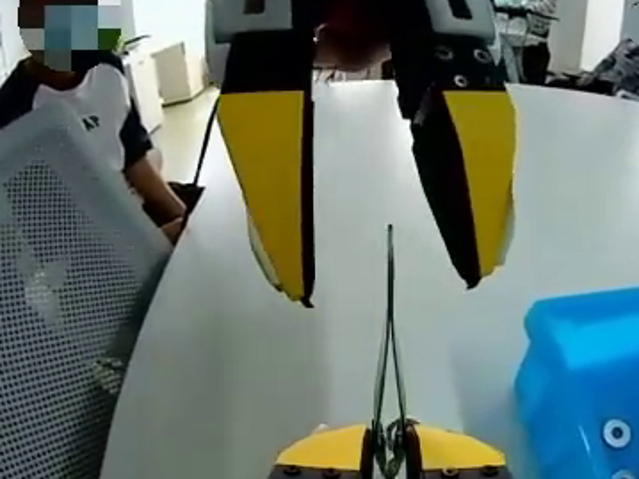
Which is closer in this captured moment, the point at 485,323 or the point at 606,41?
the point at 485,323

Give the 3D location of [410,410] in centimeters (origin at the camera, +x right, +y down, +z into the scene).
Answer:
(4.0, 8.0, 15.9)

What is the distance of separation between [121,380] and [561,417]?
0.250 meters

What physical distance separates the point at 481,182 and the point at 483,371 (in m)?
0.127

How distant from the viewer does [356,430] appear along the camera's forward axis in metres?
0.104

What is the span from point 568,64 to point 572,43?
0.273m

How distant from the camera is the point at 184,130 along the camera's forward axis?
2939mm

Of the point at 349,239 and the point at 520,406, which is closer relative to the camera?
the point at 520,406

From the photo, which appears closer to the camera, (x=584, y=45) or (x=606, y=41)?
(x=606, y=41)

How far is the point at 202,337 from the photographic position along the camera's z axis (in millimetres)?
213

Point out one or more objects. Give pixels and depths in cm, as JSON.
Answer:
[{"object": "tweezers", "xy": [388, 324], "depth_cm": 19.6}]

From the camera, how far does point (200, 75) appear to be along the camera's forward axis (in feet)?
13.031

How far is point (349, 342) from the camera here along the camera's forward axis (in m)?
0.197

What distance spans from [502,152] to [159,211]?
84.2cm

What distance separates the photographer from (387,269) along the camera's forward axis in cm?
24.1

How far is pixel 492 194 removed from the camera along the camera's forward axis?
8.2 cm

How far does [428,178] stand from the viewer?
100 millimetres

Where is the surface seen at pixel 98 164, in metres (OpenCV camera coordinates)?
(-0.171, -0.057, 0.248)
